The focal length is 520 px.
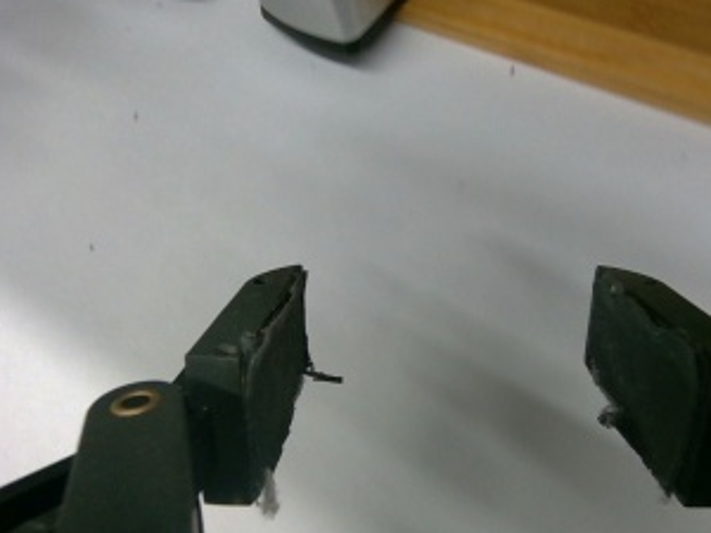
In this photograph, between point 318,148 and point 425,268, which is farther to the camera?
point 318,148

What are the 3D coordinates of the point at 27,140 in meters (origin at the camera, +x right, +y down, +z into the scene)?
(-0.138, -0.053, 0.231)

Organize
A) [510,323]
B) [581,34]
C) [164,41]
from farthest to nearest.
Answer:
[164,41] → [581,34] → [510,323]

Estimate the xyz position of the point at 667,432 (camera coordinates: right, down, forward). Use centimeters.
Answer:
(4.6, 2.5, 7.2)

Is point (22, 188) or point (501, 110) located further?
point (22, 188)

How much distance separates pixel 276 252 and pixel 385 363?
2.22 inches

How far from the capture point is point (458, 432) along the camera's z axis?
15.0 centimetres

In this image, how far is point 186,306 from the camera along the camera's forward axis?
18.5 cm

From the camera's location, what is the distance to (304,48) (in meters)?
0.217

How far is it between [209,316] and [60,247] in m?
0.071

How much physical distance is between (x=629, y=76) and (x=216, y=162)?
15.5 centimetres

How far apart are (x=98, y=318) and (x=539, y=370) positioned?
0.499 feet

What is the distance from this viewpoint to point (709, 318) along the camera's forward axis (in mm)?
73

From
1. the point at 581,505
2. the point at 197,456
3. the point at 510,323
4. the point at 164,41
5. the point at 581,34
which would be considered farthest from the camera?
the point at 164,41

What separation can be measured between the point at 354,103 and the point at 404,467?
134 millimetres

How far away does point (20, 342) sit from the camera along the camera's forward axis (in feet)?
0.638

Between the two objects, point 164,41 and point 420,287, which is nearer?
point 420,287

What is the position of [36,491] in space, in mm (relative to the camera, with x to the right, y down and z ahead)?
(-37, 27, 64)

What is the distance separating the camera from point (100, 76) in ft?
0.774

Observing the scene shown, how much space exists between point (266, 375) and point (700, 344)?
0.061 meters

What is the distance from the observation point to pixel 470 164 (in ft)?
0.595

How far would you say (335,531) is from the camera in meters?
0.148

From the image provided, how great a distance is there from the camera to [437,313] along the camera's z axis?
0.164 m
